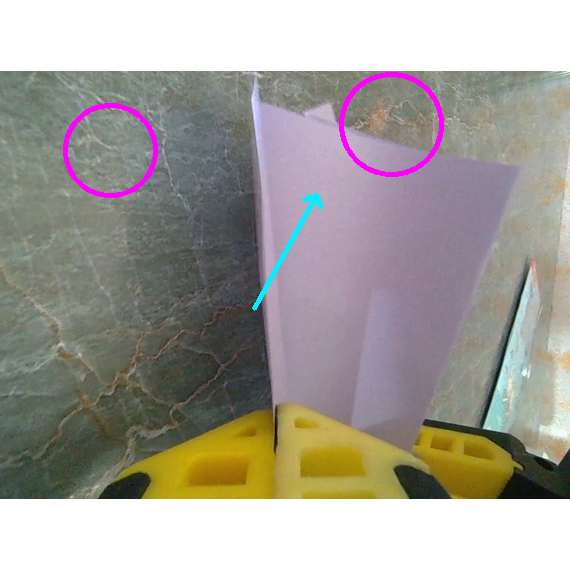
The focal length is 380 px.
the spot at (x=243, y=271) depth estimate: 11.5 cm.
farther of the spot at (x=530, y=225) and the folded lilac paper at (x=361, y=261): The spot at (x=530, y=225).
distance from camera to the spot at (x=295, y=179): 11.2 cm.
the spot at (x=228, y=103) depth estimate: 10.6 cm.
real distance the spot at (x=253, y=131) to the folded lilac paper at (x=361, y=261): 5.2 cm.
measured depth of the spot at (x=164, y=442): 10.0 cm.
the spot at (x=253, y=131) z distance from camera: 11.3 cm.
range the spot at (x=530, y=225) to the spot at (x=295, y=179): 40.6 cm.
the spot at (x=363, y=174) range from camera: 12.3 cm.
